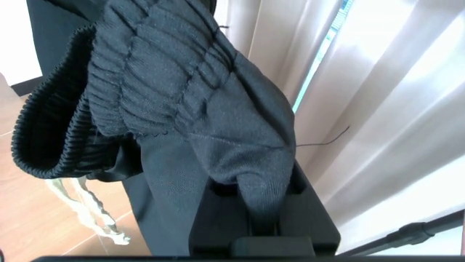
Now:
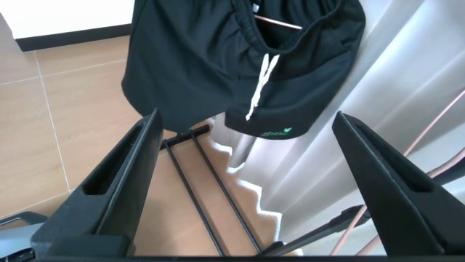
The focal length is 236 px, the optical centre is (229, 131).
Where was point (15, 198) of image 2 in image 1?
[41, 251]
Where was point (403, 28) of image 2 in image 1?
[427, 46]
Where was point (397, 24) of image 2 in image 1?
[420, 42]
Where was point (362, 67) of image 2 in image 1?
[386, 82]
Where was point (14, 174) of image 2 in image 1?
[35, 226]
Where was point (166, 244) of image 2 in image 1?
out of view
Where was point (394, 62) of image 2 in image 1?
[418, 76]
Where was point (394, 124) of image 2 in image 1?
[421, 131]
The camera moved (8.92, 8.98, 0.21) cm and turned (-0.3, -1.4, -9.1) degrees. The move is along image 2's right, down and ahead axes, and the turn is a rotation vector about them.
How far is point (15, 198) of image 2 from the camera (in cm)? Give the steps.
Match in image 1: (41, 251)
Lens distortion: small
With the camera's turn undone = (41, 251) rotated by (0.3, 1.4, 9.1) degrees = (35, 217)
Shift in x = 35 - 15 = 20 px
Pixels from centre = 35 - 229 = -194 px
Depth = (focal length * move right - pixels from centre * move ahead) / shift = (236 * 8.92 - (-194) * 0.21) / 20 = (2105.12 - (-40.74)) / 20 = 2145.86 / 20 = 107.3 cm
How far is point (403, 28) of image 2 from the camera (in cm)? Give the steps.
Match in image 1: (427, 46)
Lens distortion: too large to triangulate
Estimated depth: about 43.4 cm
